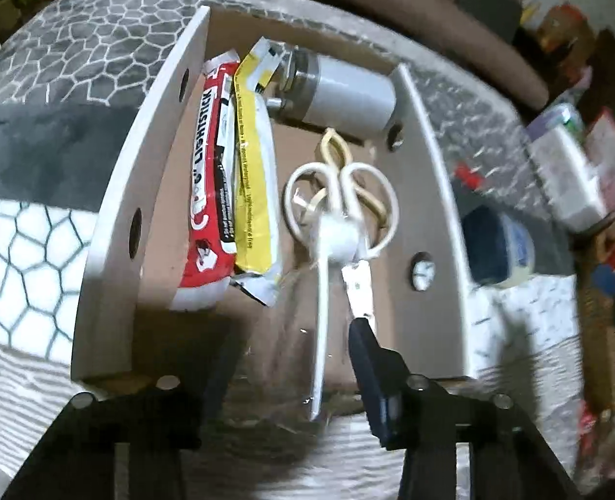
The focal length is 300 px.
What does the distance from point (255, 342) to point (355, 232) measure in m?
0.082

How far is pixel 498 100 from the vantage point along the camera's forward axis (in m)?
0.485

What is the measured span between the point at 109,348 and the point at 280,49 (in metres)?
0.242

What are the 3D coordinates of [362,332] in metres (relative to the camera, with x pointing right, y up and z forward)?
(0.021, -0.031, 0.109)

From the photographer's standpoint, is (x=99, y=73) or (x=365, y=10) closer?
(x=99, y=73)

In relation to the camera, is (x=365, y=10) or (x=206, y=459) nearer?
(x=206, y=459)

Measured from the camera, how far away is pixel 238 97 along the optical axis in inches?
7.75

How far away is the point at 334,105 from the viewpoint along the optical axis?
205mm

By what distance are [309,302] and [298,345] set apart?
0.088 feet

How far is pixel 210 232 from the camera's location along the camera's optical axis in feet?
0.508

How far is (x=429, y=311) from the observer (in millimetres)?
167

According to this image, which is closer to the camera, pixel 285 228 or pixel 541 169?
pixel 285 228

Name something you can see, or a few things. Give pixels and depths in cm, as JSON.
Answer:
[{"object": "grey cylinder", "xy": [350, 93], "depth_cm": 20.0}]

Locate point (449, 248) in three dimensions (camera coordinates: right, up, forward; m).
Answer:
(0.082, 0.001, 0.160)

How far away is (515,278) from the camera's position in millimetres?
233

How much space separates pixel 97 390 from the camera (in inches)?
3.11

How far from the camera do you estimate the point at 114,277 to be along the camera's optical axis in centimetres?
10.2

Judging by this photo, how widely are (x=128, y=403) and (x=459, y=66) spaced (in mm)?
1247
